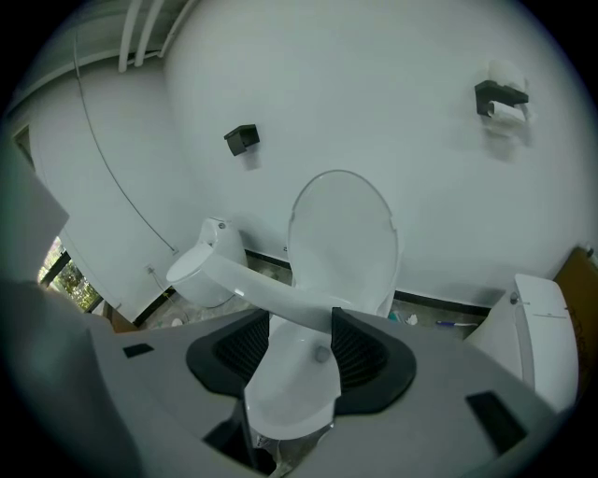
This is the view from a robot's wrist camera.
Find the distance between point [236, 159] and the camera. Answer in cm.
That's 79.9 cm.
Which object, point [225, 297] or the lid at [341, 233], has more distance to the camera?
My answer is point [225, 297].
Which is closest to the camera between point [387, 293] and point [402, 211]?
Going with point [387, 293].
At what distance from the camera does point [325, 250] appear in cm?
The camera is 42.0 cm from point [325, 250].
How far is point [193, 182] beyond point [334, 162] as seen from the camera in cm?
69.9 cm behind.
